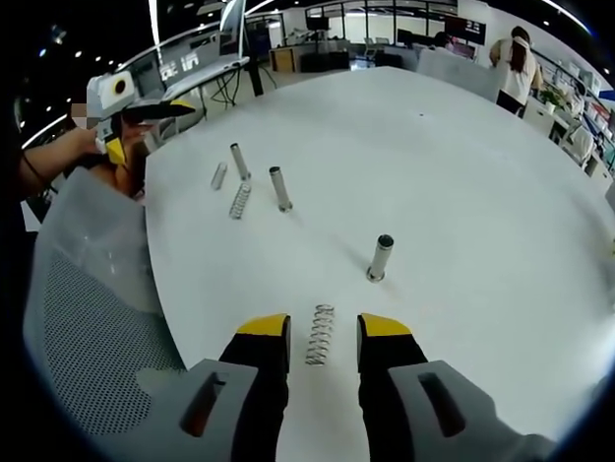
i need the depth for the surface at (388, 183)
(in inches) 9.9in.
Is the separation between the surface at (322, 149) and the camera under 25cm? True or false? False.
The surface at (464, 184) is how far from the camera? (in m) 0.235m.
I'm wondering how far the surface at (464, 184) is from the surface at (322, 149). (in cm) 23.1cm.
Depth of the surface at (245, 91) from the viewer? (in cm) 290.4cm.
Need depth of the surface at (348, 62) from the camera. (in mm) 3677mm.
